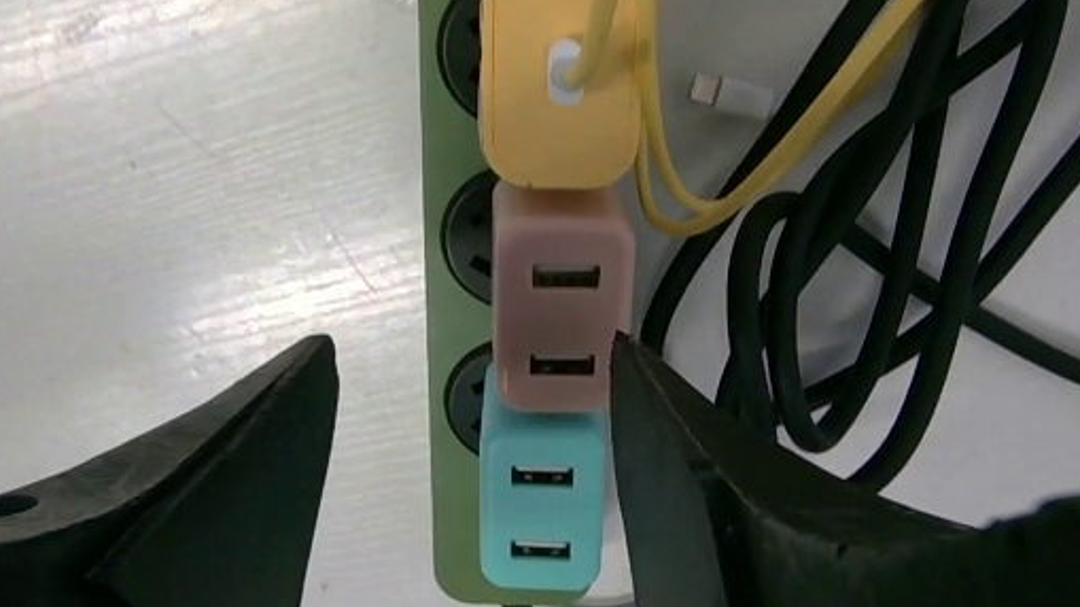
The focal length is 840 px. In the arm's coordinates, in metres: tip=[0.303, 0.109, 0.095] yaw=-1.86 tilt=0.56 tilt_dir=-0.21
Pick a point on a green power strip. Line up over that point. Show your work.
Green power strip: pixel (438, 132)
Where the gripper would land: (489, 268)
Offset right in the image ≈ -0.012 m
Offset up in the image ≈ 0.031 m
Image right, in the arm's axes = (cos(yaw), sin(yaw)) = (cos(-1.86), sin(-1.86)) = (-0.285, -0.958)
Image up, in the arm's axes = (-sin(yaw), cos(yaw)) = (0.958, -0.285)
Move = offset right × image right + offset up × image up = -0.012 × (-0.285, -0.958) + 0.031 × (0.958, -0.285) = (0.033, 0.003) m
New position = tip + move = (0.303, 0.109) + (0.033, 0.003) = (0.336, 0.112) m
Distance to move = √(0.033² + 0.003²) = 0.033 m
Lined up before the move (within 0.02 m)? 0.033 ≥ 0.02, so no
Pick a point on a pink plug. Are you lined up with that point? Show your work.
Pink plug: pixel (561, 291)
Where the gripper would land: (489, 268)
Offset right in the image ≈ 0.016 m
Offset up in the image ≈ 0.009 m (measured parallel to the ground, though from here the point appears below the landing spot)
Image right, in the arm's axes = (cos(yaw), sin(yaw)) = (cos(-1.86), sin(-1.86)) = (-0.285, -0.958)
Image up, in the arm's axes = (-sin(yaw), cos(yaw)) = (0.958, -0.285)
Move = offset right × image right + offset up × image up = 0.016 × (-0.285, -0.958) + 0.009 × (0.958, -0.285) = (0.004, -0.018) m
New position = tip + move = (0.303, 0.109) + (0.004, -0.018) = (0.307, 0.091) m
Distance to move = √(0.004² + (-0.018)²) = 0.018 m
Lined up (within 0.02 m)? 0.018 < 0.02, so yes
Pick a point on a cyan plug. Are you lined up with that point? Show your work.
Cyan plug: pixel (546, 504)
Where the gripper would land: (489, 268)
Offset right in the image ≈ 0.014 m
Offset up in the image ≈ -0.037 m
Image right, in the arm's axes = (cos(yaw), sin(yaw)) = (cos(-1.86), sin(-1.86)) = (-0.285, -0.958)
Image up, in the arm's axes = (-sin(yaw), cos(yaw)) = (0.958, -0.285)
Move = offset right × image right + offset up × image up = 0.014 × (-0.285, -0.958) + (-0.037) × (0.958, -0.285) = (-0.039, -0.003) m
New position = tip + move = (0.303, 0.109) + (-0.039, -0.003) = (0.264, 0.106) m
Distance to move = √((-0.039)² + (-0.003)²) = 0.039 m
Lined up (within 0.02 m)? 0.039 ≥ 0.02, so no
